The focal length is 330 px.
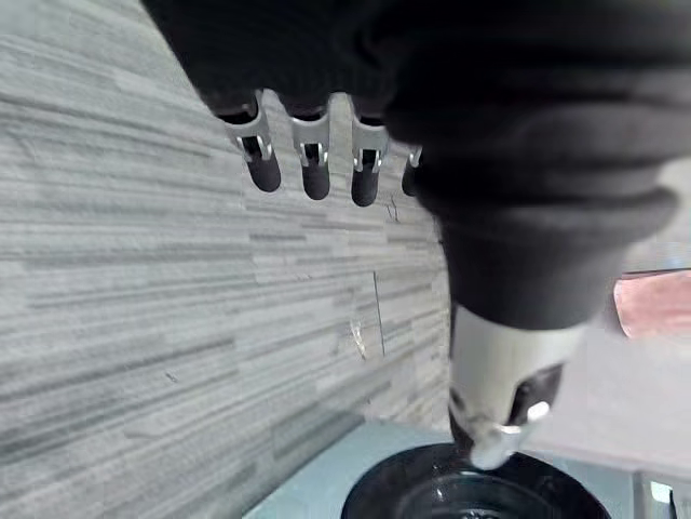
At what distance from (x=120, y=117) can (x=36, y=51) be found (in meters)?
0.127

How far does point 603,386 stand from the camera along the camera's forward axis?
1486 mm

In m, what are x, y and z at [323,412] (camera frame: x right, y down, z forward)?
(-0.084, 0.391, 0.878)

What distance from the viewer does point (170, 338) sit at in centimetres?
59.0

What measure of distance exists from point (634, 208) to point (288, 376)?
824mm

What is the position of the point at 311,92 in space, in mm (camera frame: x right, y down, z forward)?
(-8, -33, 61)

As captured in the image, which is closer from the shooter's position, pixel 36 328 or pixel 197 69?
pixel 197 69

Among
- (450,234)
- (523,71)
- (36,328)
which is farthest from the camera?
(36,328)

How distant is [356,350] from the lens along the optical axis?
100.7cm

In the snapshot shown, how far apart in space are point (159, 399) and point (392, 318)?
2.581 feet

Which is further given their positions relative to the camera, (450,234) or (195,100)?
(195,100)

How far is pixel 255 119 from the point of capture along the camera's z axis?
11.5cm

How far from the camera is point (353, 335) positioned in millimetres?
1003

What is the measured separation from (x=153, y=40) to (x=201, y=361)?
604 millimetres

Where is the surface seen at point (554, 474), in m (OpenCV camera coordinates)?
(0.363, 0.374, 0.586)

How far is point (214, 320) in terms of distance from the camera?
2.163 ft

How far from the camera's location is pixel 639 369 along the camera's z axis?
54.98 inches

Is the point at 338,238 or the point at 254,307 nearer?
the point at 254,307

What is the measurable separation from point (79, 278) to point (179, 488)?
0.404 meters

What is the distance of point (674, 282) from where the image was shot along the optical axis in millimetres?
1291

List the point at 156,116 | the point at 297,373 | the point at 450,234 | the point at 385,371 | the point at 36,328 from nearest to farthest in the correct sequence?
1. the point at 450,234
2. the point at 36,328
3. the point at 156,116
4. the point at 297,373
5. the point at 385,371

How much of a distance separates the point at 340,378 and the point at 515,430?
35.61 inches

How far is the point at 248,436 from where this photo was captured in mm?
700
